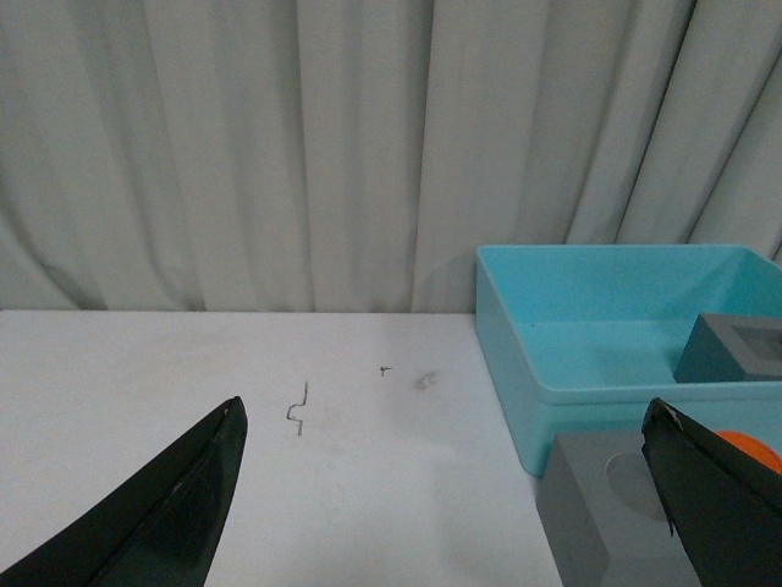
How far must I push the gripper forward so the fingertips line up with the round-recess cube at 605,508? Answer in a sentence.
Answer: That'd be 10.5 cm.
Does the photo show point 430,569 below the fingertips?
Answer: Yes.
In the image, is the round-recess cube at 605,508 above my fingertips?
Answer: No.
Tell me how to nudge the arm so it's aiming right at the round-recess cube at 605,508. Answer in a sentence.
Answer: Jog 11.5 cm right and 17.4 cm down.
